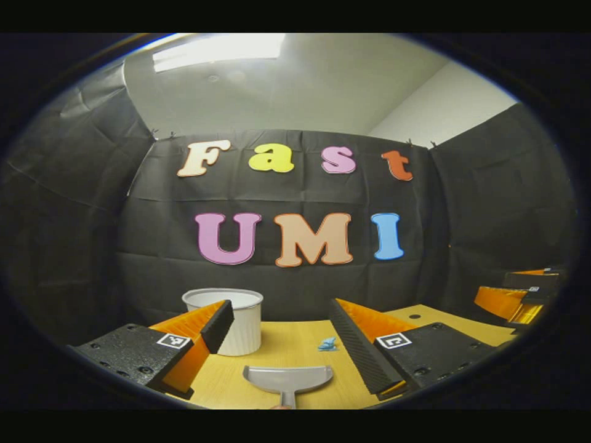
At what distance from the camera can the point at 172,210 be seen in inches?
27.79

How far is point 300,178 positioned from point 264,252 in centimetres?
37.0

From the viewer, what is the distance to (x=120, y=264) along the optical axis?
619mm

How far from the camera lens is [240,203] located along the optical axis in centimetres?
74.6

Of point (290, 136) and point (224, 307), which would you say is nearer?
point (224, 307)

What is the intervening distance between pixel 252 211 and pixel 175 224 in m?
0.335

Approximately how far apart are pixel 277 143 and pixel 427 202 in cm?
80.3

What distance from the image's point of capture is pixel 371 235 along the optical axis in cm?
76.8

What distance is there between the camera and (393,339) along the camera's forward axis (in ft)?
0.212

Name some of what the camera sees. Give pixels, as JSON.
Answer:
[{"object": "grey dustpan", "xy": [289, 379]}, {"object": "white ribbed bin", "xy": [232, 320]}, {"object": "blue scrap", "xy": [327, 344]}]

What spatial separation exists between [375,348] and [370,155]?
36.81 inches

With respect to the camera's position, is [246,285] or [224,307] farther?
[246,285]

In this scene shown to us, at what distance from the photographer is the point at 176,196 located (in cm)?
72.0

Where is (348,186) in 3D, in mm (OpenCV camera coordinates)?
(228, -167, 796)

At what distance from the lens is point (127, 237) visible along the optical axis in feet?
2.127

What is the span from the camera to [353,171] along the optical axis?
2.675ft

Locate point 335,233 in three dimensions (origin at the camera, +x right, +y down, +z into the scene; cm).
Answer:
(16.0, 5.4, 75.6)
